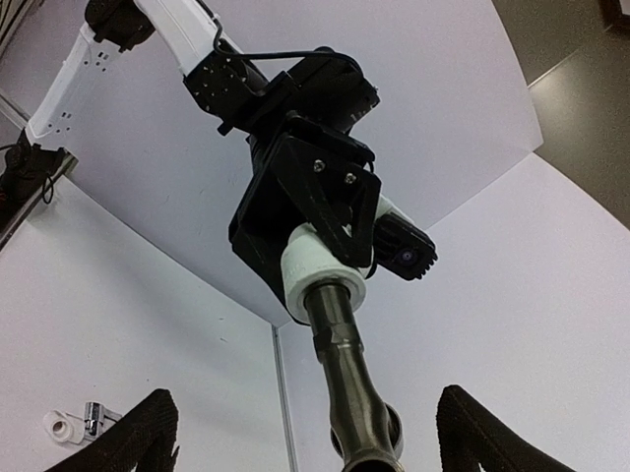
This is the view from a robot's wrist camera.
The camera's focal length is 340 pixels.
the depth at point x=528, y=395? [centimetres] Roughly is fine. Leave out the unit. 49
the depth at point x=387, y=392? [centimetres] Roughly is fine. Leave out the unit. 69
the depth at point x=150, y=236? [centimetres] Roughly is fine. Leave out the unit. 77
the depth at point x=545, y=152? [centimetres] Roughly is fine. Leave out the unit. 77
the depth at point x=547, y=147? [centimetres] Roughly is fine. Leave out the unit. 78
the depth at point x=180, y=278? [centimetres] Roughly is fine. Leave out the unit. 77
